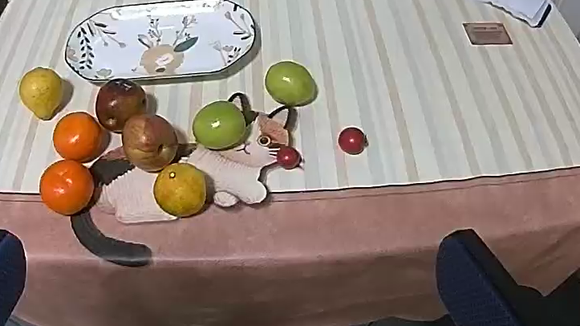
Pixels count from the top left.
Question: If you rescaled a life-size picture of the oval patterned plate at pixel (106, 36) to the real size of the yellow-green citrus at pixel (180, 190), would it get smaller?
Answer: yes

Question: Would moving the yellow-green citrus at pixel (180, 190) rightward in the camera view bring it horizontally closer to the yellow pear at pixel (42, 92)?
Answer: no

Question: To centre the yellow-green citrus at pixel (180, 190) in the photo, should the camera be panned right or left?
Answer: left

